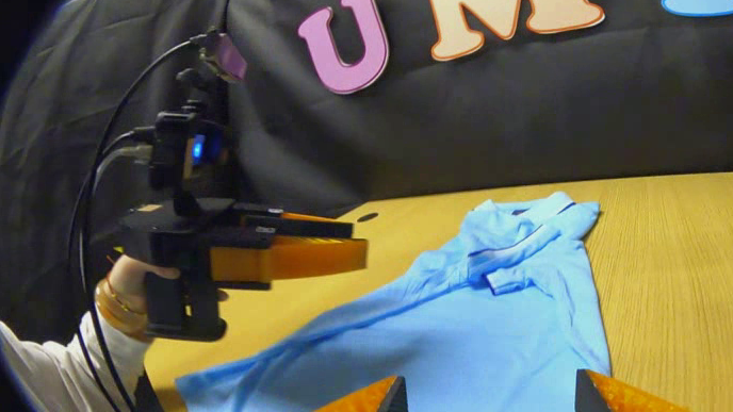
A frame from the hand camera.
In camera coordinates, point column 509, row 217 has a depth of 0.463m.
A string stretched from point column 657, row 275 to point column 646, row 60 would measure 0.461m.
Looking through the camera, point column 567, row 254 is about 0.315m away.
